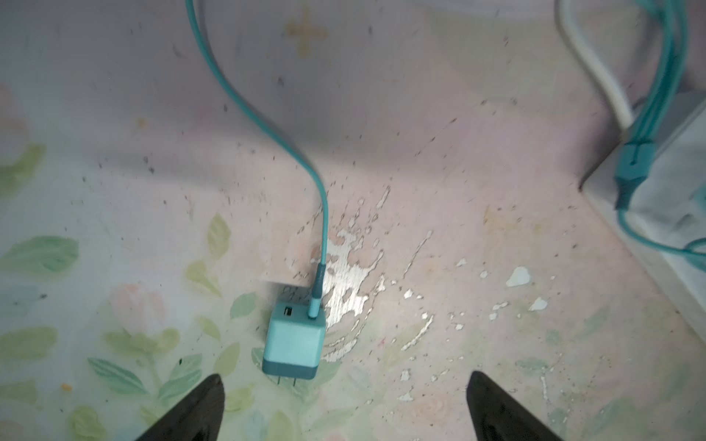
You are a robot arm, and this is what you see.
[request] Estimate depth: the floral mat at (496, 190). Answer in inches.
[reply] 7 inches
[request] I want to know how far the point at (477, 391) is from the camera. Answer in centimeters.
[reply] 8 centimeters
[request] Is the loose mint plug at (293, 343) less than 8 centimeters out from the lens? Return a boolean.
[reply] false
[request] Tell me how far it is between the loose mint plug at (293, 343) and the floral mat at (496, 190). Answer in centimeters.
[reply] 18 centimeters
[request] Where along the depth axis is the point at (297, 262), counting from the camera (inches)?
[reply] 7 inches
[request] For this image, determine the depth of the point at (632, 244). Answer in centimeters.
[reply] 20 centimeters
